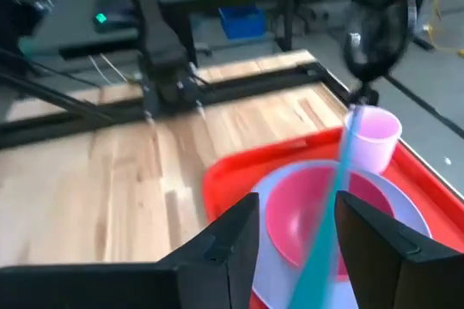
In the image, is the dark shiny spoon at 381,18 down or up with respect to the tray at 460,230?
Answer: Up.
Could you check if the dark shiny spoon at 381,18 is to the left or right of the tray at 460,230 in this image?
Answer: Left.
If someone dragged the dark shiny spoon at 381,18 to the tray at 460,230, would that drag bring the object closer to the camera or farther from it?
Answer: Farther.
